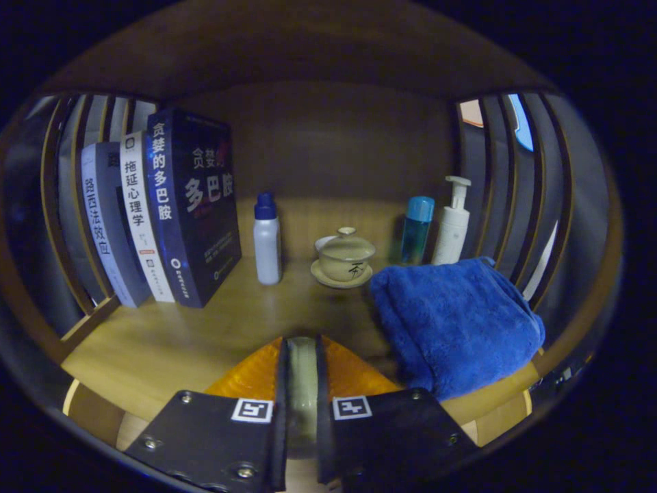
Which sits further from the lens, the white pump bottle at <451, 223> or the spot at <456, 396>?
the white pump bottle at <451, 223>
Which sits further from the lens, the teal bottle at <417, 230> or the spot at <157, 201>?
the teal bottle at <417, 230>
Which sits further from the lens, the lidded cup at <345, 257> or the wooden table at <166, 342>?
the lidded cup
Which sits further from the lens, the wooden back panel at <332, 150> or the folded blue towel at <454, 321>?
the wooden back panel
